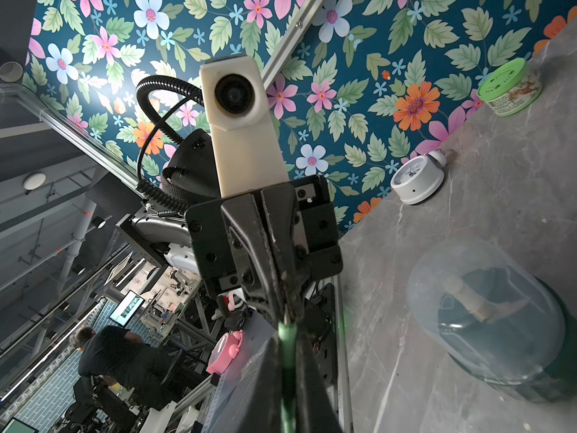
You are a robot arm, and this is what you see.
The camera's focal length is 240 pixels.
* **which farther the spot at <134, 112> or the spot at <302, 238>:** The spot at <134, 112>
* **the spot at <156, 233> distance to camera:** 34.8 cm
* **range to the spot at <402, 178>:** 48.7 cm
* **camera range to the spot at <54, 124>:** 66.5 cm
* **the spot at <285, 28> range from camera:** 52.0 cm
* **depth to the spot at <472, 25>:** 48.9 cm
